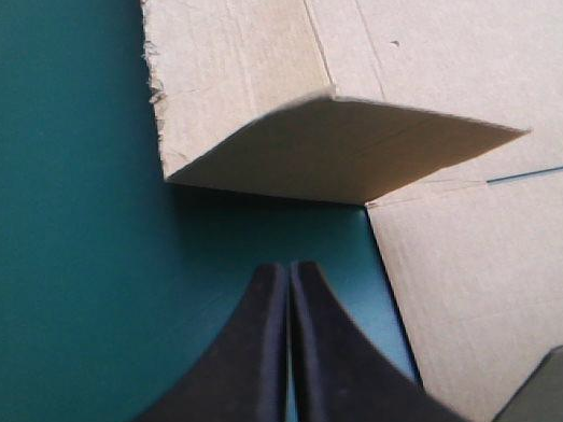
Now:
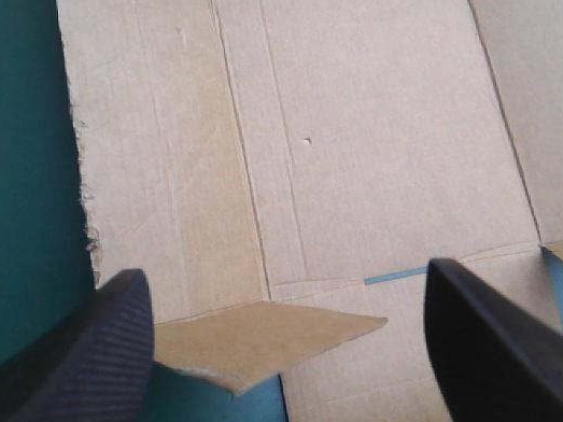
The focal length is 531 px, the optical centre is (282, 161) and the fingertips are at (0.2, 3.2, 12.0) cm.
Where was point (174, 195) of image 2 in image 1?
[247, 71]
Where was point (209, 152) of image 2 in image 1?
[284, 45]
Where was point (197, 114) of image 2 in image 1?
[269, 11]
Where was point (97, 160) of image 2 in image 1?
[163, 24]
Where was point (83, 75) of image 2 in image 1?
out of view
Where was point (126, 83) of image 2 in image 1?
out of view
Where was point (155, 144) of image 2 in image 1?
[225, 23]
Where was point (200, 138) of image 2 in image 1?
[274, 31]
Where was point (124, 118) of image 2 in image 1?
out of view
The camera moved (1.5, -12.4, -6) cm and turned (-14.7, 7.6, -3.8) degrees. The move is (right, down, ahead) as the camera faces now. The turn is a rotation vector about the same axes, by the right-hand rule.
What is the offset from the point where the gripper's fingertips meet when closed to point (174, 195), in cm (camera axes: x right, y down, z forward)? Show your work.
Same point in image 1: (247, 71)
Lens distortion: small
With the camera's turn undone = (247, 71) rotated by (14.7, -7.6, 3.8) degrees = (180, -87)
Parallax in y = -87 − 195 = -282 px
Pixels from centre = -87 − 161 = -248 px
Depth = (focal length × move down − pixels from centre × move ahead) ÷ parallax = (531 × (-12.4) − (-248) × (-6)) ÷ (-282) = (-6584.4 − 1488) ÷ (-282) = -8072.4 ÷ (-282) = 28.6 cm
Right of the camera = (x − centre x) × depth ÷ focal length = (174 − 282) × 28.6 ÷ 531 = -5.8 cm
Down from the camera = (y − centre y) × depth ÷ focal length = (195 − 161) × 28.6 ÷ 531 = 1.8 cm
Offset = (right, down, depth) − fingertips = (-5.8, 1.8, 28.6) − (0.2, 3.2, 12.0) = (-6.0, -1.4, 16.6) cm
Between the fingers? no
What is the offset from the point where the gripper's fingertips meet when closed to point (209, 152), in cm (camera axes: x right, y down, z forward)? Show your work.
Same point in image 1: (284, 45)
Lens distortion: small
With the camera's turn undone = (284, 45) rotated by (14.7, -7.6, 3.8) degrees = (223, -114)
Parallax in y = -114 − 152 = -266 px
Pixels from centre = -114 − 161 = -275 px
Depth = (focal length × move down − pixels from centre × move ahead) ÷ parallax = (531 × (-12.4) − (-275) × (-6)) ÷ (-266) = (-6584.4 − 1650) ÷ (-266) = -8234.4 ÷ (-266) = 31.0 cm
Right of the camera = (x − centre x) × depth ÷ focal length = (209 − 282) × 31.0 ÷ 531 = -4.3 cm
Down from the camera = (y − centre y) × depth ÷ focal length = (152 − 161) × 31.0 ÷ 531 = -0.5 cm
Offset = (right, down, depth) − fingertips = (-4.3, -0.5, 31.0) − (0.2, 3.2, 12.0) = (-4.5, -3.7, 19.0) cm
Between the fingers? no
